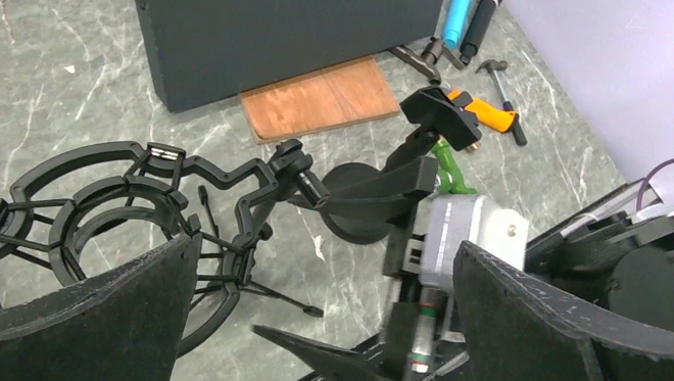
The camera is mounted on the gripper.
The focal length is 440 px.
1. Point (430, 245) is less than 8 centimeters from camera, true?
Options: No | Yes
No
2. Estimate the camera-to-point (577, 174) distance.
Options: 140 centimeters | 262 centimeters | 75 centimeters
75 centimeters
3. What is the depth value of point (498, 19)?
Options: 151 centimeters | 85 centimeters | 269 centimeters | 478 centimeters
85 centimeters
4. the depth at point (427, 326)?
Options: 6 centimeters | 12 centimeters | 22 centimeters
22 centimeters
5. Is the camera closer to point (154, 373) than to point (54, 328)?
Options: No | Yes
No
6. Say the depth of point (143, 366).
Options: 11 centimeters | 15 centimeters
11 centimeters
